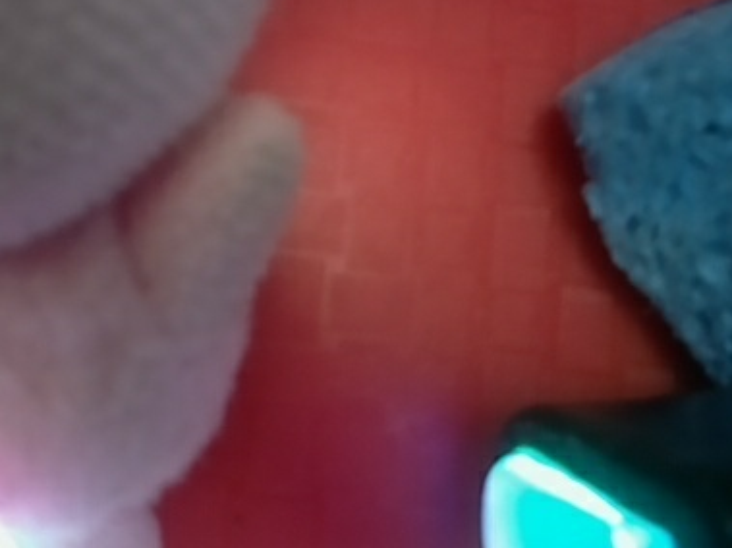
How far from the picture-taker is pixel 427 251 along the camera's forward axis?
7.3 centimetres

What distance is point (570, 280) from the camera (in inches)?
2.98

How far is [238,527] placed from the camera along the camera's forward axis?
6.7 cm

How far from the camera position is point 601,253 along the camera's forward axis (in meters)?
0.08

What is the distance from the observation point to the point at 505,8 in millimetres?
77

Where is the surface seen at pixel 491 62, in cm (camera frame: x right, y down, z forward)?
(1.5, -2.4, 7.6)

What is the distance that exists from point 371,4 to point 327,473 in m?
0.05

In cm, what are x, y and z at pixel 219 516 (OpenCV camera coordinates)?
(-1.5, 2.6, 6.6)

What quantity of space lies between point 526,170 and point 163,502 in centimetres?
5.5

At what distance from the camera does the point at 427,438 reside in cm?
7.2

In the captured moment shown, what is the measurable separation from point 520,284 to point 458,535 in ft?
0.09

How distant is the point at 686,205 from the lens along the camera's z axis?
62 mm

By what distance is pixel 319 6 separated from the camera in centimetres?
7.1
